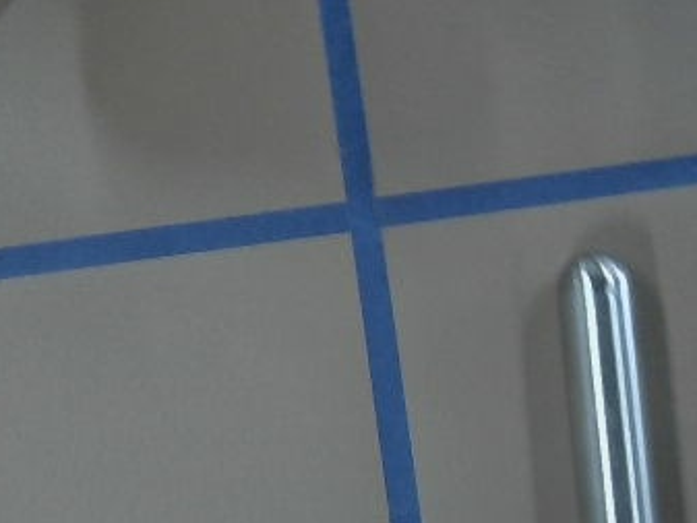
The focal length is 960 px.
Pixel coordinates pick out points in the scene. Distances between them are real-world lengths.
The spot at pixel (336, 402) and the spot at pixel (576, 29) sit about 14.3 cm from each other.
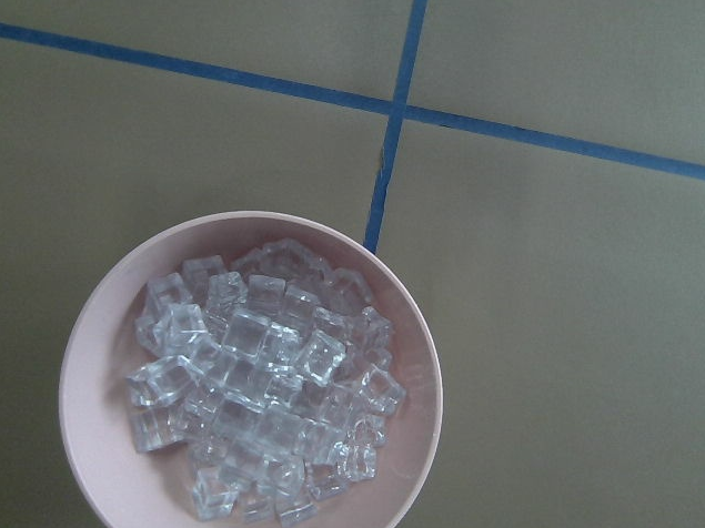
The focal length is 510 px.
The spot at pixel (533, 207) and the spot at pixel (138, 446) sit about 30.8 cm from each other.
